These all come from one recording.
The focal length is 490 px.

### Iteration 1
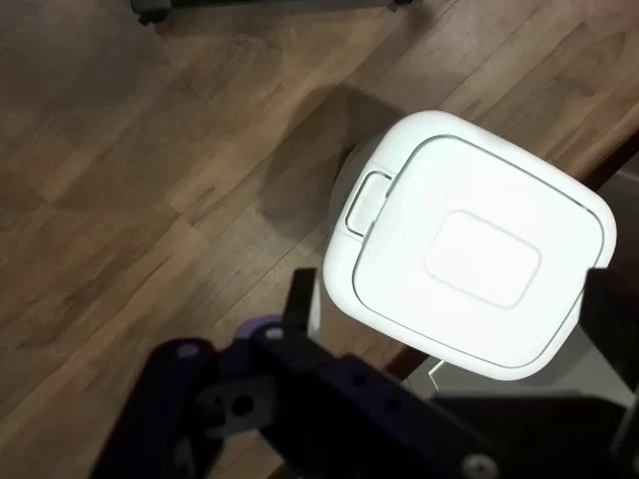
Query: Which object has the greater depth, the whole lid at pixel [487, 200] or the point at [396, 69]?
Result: point at [396, 69]

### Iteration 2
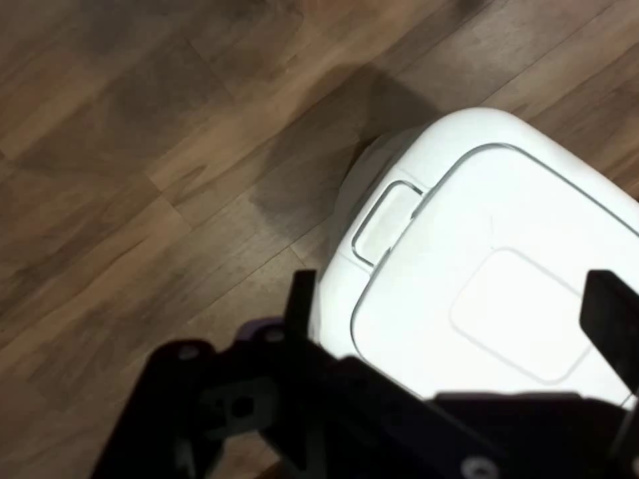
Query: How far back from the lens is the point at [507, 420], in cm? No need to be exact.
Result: 9
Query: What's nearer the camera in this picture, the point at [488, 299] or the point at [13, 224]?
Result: point at [488, 299]
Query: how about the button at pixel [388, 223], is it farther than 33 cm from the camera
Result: Yes.

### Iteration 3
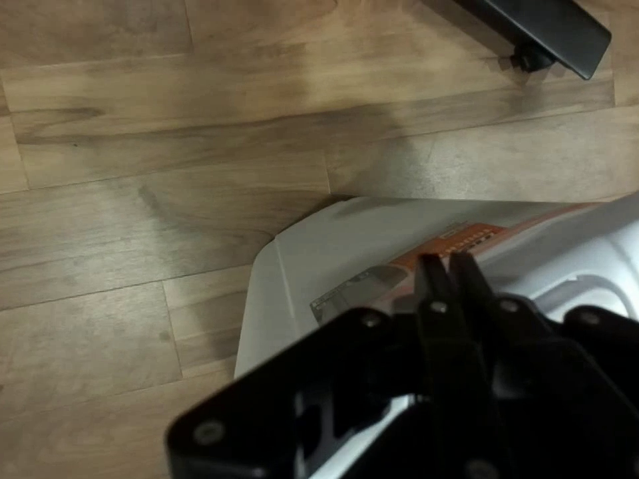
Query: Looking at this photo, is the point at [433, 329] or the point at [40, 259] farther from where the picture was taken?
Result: point at [40, 259]
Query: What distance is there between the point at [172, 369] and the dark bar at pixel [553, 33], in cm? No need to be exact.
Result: 77
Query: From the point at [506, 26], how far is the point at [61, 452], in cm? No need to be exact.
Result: 93
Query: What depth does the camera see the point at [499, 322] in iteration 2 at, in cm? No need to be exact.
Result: 47

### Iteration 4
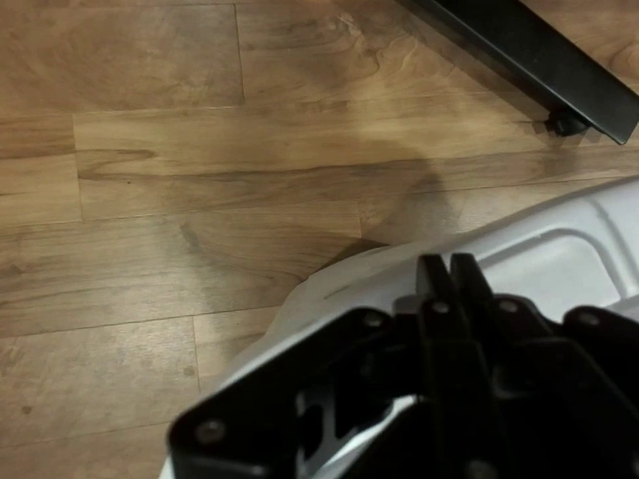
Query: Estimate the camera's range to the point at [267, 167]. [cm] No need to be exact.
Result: 78
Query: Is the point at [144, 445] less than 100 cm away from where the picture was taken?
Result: Yes.
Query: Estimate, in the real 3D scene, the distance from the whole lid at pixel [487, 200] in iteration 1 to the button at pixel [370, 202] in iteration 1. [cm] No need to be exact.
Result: 16
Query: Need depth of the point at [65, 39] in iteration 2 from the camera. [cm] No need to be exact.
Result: 101
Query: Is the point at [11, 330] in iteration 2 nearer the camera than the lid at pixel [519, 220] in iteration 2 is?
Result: No.
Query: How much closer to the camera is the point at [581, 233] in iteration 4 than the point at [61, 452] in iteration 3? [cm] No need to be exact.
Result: 59
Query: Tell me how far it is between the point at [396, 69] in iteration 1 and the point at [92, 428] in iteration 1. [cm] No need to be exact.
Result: 123
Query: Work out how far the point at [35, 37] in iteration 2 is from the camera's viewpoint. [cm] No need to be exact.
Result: 101
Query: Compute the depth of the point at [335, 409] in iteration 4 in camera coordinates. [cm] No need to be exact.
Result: 12
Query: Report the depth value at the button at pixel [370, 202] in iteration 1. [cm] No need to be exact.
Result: 62
